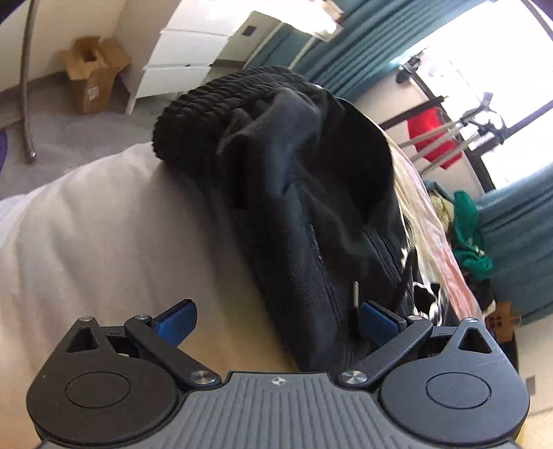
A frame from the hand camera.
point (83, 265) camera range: 122 mm
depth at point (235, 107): 154 mm
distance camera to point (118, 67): 692 mm
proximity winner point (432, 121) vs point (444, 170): point (432, 121)
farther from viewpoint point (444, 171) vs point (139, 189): point (444, 171)
